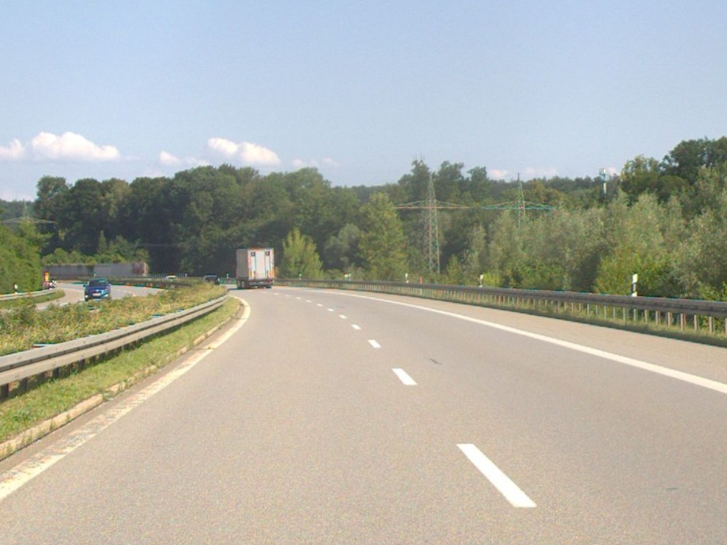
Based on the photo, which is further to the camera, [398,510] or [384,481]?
[384,481]

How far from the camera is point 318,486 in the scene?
18050 millimetres

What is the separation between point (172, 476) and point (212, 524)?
3.69 meters

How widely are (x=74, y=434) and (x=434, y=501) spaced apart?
8687 millimetres

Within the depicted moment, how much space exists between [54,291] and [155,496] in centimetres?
2343

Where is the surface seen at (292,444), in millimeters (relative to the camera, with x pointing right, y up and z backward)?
(-642, -1539, -22728)

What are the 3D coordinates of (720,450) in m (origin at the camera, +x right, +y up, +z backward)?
(2.96, -1.47, -20.95)

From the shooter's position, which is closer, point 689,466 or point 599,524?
point 599,524

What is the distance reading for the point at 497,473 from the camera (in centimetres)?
1894

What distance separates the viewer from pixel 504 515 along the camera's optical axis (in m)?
15.8

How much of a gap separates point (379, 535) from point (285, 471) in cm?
481

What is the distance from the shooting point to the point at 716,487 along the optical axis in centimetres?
1761

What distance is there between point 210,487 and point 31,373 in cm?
888

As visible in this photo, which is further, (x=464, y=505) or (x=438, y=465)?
(x=438, y=465)

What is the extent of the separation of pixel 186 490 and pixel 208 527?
276 centimetres

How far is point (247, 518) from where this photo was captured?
15.8m

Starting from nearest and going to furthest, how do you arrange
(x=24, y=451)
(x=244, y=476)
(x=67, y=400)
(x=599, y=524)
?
(x=599, y=524)
(x=244, y=476)
(x=24, y=451)
(x=67, y=400)

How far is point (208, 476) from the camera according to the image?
19.0 m

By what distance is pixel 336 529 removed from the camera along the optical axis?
15092 millimetres

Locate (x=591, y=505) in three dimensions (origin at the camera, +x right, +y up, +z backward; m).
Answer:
(1.49, -1.51, -16.43)

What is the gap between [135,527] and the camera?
1535 centimetres

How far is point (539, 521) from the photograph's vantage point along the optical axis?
1546 centimetres

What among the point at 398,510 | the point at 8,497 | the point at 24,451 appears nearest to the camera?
the point at 398,510
